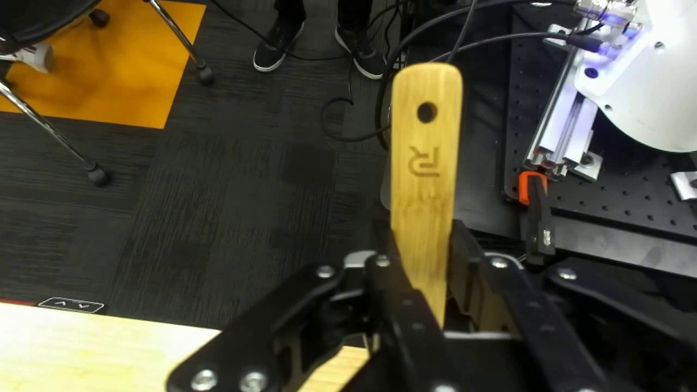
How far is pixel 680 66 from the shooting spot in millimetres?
409

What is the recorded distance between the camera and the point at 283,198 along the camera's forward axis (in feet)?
4.14

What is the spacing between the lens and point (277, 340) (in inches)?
3.61

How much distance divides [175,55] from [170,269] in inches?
32.74

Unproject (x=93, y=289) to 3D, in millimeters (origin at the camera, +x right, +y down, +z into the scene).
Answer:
(-707, 256, 1110)

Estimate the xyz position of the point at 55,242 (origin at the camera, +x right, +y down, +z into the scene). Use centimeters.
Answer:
(-84.6, 12.9, 115.5)

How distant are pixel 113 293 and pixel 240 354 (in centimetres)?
122.1

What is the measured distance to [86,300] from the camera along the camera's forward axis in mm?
1100

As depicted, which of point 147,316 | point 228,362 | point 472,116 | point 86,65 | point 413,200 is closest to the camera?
point 228,362

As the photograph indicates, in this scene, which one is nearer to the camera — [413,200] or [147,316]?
[413,200]

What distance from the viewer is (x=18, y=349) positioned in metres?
0.32

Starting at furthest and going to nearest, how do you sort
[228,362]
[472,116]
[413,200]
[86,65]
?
[86,65] → [472,116] → [413,200] → [228,362]

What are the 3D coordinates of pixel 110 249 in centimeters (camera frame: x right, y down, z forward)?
(-68.7, 14.9, 115.5)

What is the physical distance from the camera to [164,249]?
116.6cm

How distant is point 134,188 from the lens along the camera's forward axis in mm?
1242

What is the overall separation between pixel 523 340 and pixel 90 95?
165.2 centimetres

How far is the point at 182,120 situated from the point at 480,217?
3.934 feet

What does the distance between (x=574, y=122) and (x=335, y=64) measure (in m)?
1.18

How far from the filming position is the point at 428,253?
0.15m

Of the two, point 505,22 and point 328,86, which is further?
point 328,86

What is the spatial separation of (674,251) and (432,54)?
1.250 ft

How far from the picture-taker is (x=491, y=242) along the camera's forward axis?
1.528ft

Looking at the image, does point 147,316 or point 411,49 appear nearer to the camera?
point 411,49
